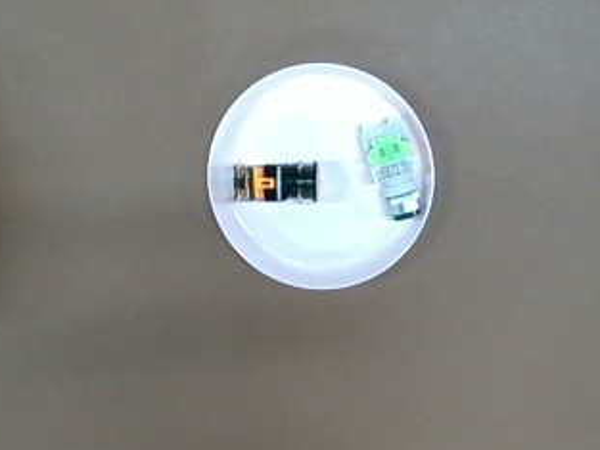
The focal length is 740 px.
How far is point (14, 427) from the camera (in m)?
0.675
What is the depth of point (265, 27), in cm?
60.3
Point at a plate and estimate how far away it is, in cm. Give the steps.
Pixel: (307, 112)
Edge pixels: (207, 176), (434, 176)
Apparent size = 434 - 207 = 227 px
Actual size ~ 18.5 cm
Distance = focal length * actual size / apparent size = 740 * 18.5 / 227 = 60.3 cm
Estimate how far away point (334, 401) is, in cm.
65.3
